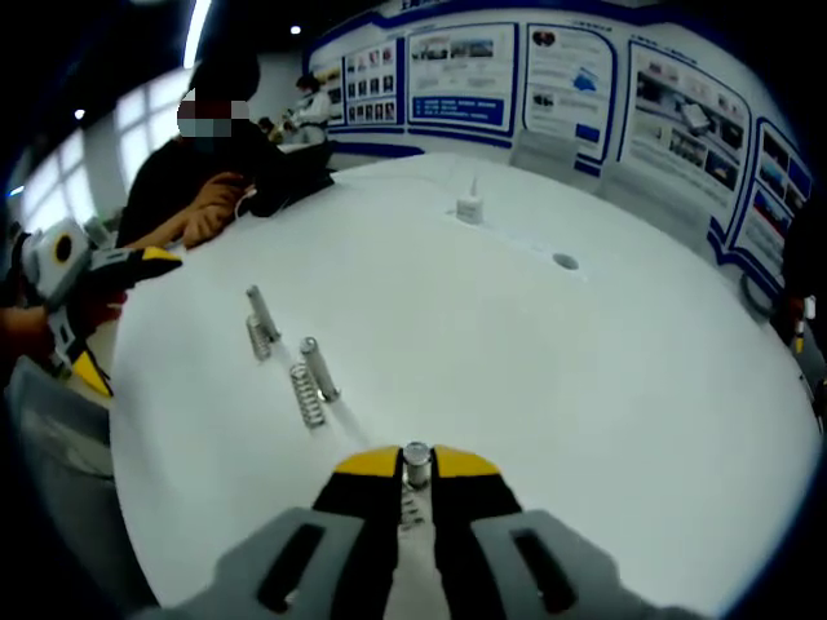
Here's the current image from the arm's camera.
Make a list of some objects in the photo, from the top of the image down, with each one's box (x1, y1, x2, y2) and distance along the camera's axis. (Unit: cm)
white plastic bottle: [456, 177, 483, 225], 39.0 cm
metal coil spring: [246, 315, 271, 360], 21.9 cm
metal coil spring: [289, 363, 326, 428], 19.2 cm
metal coil spring: [399, 484, 425, 532], 13.1 cm

